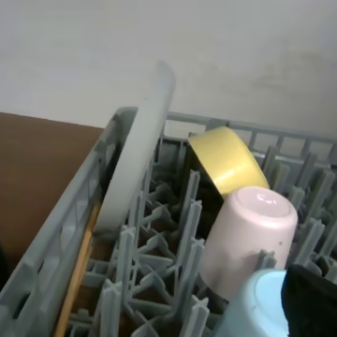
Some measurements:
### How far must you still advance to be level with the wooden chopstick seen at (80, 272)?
About 13.6 cm.

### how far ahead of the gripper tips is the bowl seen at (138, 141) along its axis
About 15.9 cm.

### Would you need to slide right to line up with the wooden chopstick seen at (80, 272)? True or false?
False.

